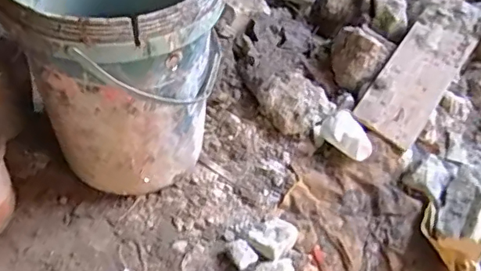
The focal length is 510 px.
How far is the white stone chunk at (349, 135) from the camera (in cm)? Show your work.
Opposite edges: (328, 116), (365, 160)
Actual size ≈ 11.1 cm
Apparent size = √((365 - 328)² + (160 - 116)²) = 57 px
Depth = focal length × actual size / apparent size = 510 × 11.1 / 57 = 99.3 cm
